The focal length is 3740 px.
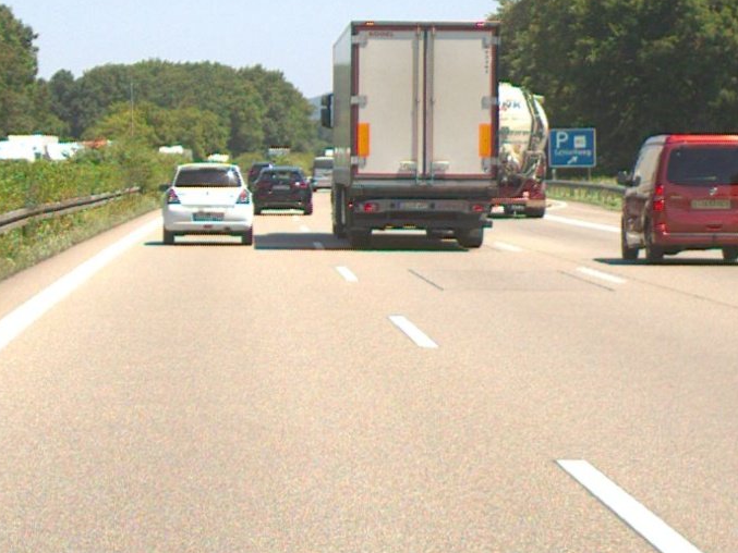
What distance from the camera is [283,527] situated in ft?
50.3

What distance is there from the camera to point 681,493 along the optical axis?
17.0 metres

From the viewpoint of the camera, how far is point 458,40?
6426 centimetres

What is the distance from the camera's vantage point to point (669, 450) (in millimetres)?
19640

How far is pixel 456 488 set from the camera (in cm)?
1720

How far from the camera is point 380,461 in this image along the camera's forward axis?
61.8ft

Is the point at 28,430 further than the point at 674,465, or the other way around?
the point at 28,430

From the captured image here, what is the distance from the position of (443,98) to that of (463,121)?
54cm

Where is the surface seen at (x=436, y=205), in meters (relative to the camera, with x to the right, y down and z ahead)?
(1.17, -1.23, 64.42)

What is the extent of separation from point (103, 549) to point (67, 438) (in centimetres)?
556

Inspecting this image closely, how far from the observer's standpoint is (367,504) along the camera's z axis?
16.3 metres

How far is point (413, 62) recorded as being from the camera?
211 ft

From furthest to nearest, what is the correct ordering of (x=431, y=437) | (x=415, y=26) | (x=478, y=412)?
1. (x=415, y=26)
2. (x=478, y=412)
3. (x=431, y=437)

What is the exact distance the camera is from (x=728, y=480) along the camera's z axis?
1777cm

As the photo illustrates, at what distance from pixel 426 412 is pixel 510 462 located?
3.49 m

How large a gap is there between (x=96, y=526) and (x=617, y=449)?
500cm

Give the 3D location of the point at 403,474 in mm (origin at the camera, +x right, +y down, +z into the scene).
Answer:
(169, 944, 17968)

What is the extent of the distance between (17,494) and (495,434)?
4.48 meters

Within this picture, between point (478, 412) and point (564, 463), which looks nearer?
point (564, 463)

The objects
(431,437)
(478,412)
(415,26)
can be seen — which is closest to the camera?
(431,437)

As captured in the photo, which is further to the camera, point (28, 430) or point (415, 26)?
point (415, 26)

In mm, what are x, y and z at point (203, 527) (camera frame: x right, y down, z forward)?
(-679, 1023, 15345)

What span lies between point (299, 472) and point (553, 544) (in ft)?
11.5
